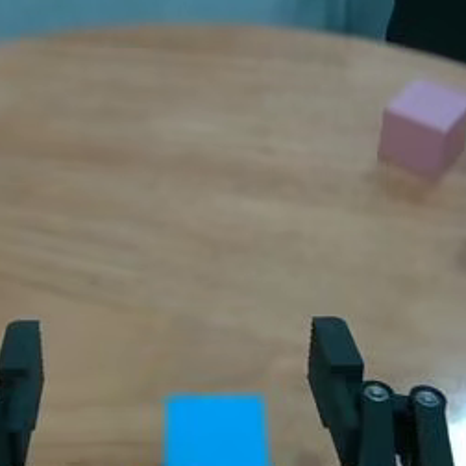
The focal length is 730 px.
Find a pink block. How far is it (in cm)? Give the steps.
Position in the image: (428, 117)
Endpoints: (411, 169), (439, 84)
Span in the image = √((439 - 411)² + (169 - 84)²) = 89 px
Actual span ≈ 4.2 cm
Depth = focal length × actual span / span in the image = 730 × 4.2 / 89 = 34.4 cm
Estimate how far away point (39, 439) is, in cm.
25.3
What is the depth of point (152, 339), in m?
0.281
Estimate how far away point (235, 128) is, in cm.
38.1
